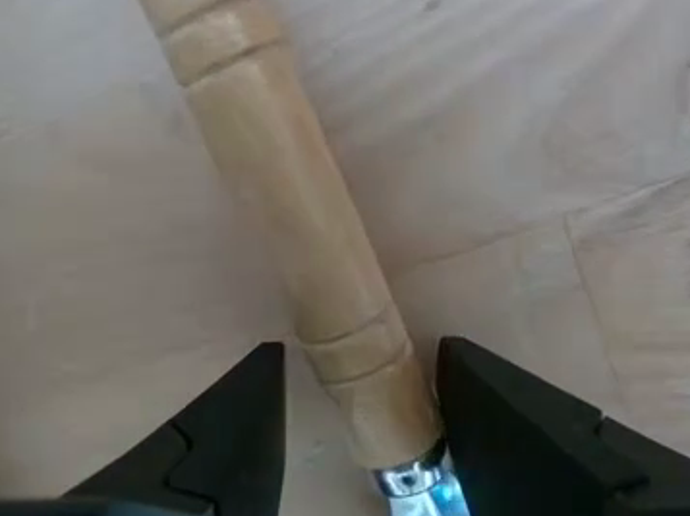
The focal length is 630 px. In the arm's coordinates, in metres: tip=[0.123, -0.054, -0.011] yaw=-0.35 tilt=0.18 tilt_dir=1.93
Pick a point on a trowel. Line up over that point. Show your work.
Trowel: pixel (279, 229)
Spot straight below the gripper: (356, 360)
Error right in the image ≈ -0.013 m
Error up in the image ≈ 0.024 m
Image right, in the arm's axes = (cos(yaw), sin(yaw)) = (cos(-0.35), sin(-0.35)) = (0.939, -0.343)
Image up, in the arm's axes = (-sin(yaw), cos(yaw)) = (0.343, 0.939)
Move = error right × image right + error up × image up = -0.013 × (0.939, -0.343) + 0.024 × (0.343, 0.939) = (-0.004, 0.027) m
Goal = tip + move = (0.123, -0.054) + (-0.004, 0.027) = (0.119, -0.027) m
Distance to move = √((-0.004)² + 0.027²) = 0.027 m
Lined up to begin with (within 0.02 m)? 0.027 ≥ 0.02, so no
